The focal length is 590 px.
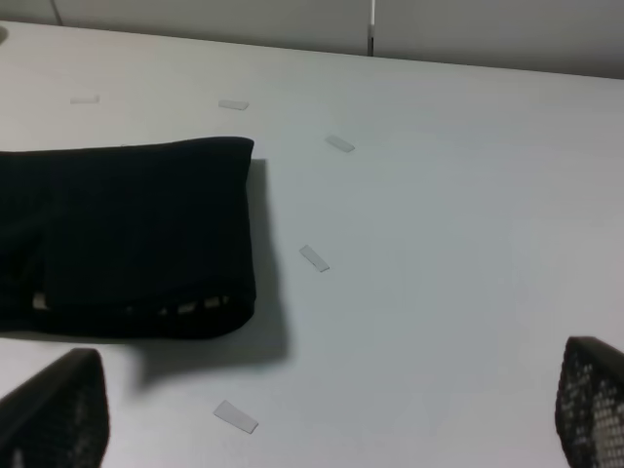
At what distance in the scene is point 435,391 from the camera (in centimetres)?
41.3

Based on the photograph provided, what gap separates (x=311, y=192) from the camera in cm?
54.9

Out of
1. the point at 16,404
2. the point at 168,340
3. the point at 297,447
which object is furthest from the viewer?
the point at 168,340

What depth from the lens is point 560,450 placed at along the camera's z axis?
15.10 inches

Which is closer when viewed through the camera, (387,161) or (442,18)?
(387,161)

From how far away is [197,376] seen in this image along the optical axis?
42.7 centimetres

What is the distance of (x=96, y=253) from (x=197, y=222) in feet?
0.252

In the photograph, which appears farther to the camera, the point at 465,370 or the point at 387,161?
the point at 387,161

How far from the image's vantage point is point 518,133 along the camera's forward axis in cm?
59.7

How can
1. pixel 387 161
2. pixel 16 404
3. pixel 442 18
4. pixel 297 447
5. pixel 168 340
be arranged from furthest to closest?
pixel 442 18
pixel 387 161
pixel 168 340
pixel 297 447
pixel 16 404

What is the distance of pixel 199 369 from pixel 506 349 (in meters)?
0.223

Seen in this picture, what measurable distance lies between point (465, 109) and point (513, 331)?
0.897 ft

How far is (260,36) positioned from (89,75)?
0.204 m

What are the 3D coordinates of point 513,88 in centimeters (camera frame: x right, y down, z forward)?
(21.5, -15.9, 64.8)

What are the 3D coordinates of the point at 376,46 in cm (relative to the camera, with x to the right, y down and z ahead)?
(7.2, -21.8, 69.1)

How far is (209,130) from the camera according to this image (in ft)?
2.018

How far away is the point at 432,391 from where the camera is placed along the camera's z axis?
41.3cm

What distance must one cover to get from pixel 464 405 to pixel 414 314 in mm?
78

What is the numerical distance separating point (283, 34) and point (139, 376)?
0.449m

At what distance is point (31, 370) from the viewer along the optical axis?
435 millimetres

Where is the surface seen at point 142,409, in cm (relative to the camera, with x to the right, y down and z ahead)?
(-11.8, 12.0, 41.1)

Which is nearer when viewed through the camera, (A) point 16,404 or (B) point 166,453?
(A) point 16,404

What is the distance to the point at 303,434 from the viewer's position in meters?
0.396
